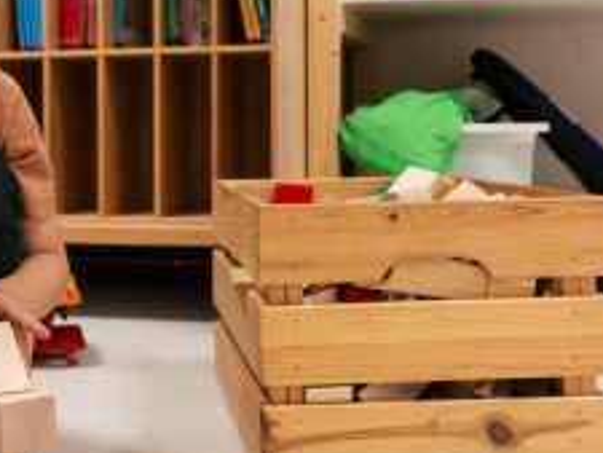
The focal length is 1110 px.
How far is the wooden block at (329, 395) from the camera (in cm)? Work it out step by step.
Edge pixels: (303, 395), (354, 395)
Real size ≈ 5.4 cm
Apparent size = 354 − 303 = 51 px
Depth = focal length × real size ÷ apparent size = 1110 × 5.4 ÷ 51 = 117.5 cm
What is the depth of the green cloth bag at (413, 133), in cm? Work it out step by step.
Edge pixels: (338, 126), (472, 119)
Real size ≈ 21.6 cm
Apparent size = √((472 − 338)² + (126 − 119)²) = 134 px
Depth = focal length × real size ÷ apparent size = 1110 × 21.6 ÷ 134 = 178.9 cm
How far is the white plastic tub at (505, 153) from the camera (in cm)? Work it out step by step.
Edge pixels: (451, 173), (547, 124)
Real size ≈ 17.5 cm
Apparent size = √((547 − 451)² + (173 − 124)²) = 108 px
Depth = focal length × real size ÷ apparent size = 1110 × 17.5 ÷ 108 = 179.9 cm
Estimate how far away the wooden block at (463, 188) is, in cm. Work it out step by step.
Edge pixels: (442, 198), (491, 198)
Real size ≈ 5.2 cm
Apparent size = 491 − 442 = 49 px
Depth = focal length × real size ÷ apparent size = 1110 × 5.2 ÷ 49 = 117.8 cm
